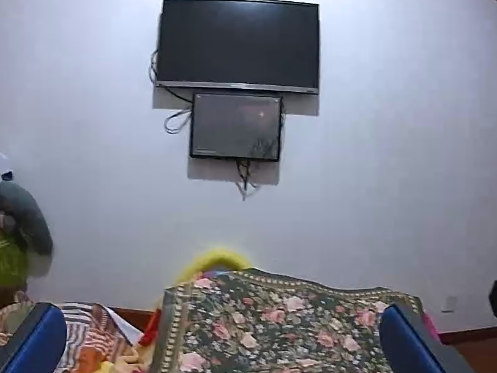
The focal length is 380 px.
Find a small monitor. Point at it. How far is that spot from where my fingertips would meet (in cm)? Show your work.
Where the fingertips would meet: pixel (223, 297), depth ≈ 13.1 cm
Small monitor: pixel (236, 127), depth ≈ 157.4 cm
Ahead = object depth - fingertip depth = 157.4 - 13.1 = 144.3 cm
Right of the fingertips ≈ 5.3 cm
Down from the fingertips ≈ -33.9 cm
Distance = √(ahead² + right² + down²) = √(144.3² + 5.3² + (-33.9)²) = 148.3 cm
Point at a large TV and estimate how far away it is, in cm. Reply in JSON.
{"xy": [239, 44], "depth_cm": 154.9}
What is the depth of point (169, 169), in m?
1.680
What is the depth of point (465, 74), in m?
1.584
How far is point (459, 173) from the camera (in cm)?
163.4
